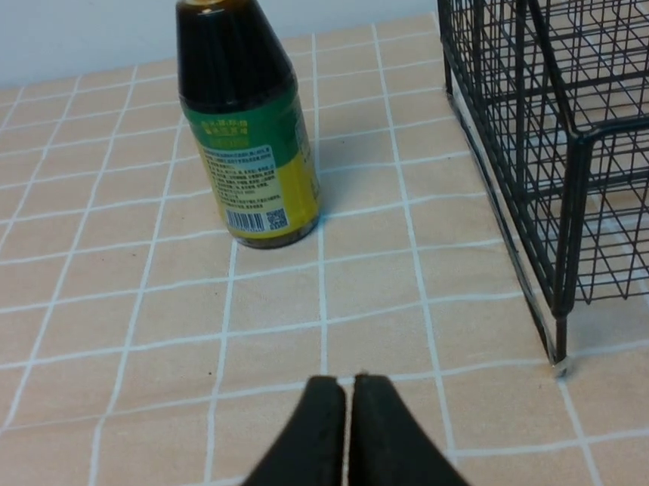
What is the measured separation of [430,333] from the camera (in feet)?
1.001

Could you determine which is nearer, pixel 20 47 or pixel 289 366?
pixel 289 366

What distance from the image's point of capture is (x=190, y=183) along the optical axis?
42.6cm

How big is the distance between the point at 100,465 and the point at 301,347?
0.318 ft

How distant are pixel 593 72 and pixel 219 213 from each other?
26.0 cm

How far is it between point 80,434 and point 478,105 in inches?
10.31

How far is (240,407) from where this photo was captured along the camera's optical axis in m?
0.291

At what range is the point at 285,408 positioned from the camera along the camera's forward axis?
287mm

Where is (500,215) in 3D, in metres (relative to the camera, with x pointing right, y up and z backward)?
(0.092, 0.014, -0.354)

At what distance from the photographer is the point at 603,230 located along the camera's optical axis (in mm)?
335

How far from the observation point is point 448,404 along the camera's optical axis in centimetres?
27.5

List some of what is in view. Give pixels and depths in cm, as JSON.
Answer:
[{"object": "short bottle", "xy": [248, 143], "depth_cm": 31.5}]

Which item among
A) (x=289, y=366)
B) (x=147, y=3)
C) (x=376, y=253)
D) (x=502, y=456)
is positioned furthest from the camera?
(x=147, y=3)

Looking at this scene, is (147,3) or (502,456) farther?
(147,3)

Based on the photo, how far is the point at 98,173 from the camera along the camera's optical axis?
0.450m

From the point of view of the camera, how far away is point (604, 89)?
42.9cm

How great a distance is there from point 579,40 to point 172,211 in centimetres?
29.9

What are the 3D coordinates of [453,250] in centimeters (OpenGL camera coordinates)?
(6.5, -0.4, -34.3)
